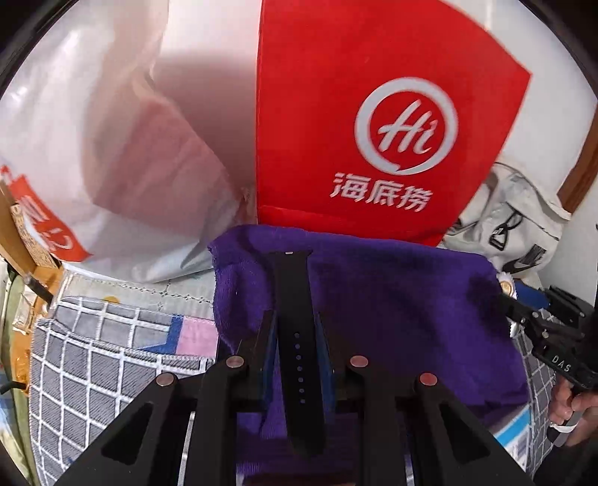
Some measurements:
Which is further into the scene, the black watch strap seen at x=295, y=299 or the point at x=412, y=247?

The point at x=412, y=247

Distance of the purple towel seen at x=404, y=310 from the lens, in inches?

8.6 inches

Can you tell how far the red paper bag seen at x=373, y=119 is from the camera, in inches?

5.3 inches

What depth would a depth sensor at the camera report for the point at x=400, y=322, in inches?

8.3 inches

How far away does the point at x=410, y=239 sit from the point where this was shot, in inches?

9.3 inches

Determine whether the point at x=307, y=383 or the point at x=421, y=299 is closer to the camera.

The point at x=307, y=383

Along the viewing direction, how far away is the point at x=448, y=271, in inches?

9.5 inches

What's the camera's distance to the point at x=221, y=291, in inches?

6.9 inches

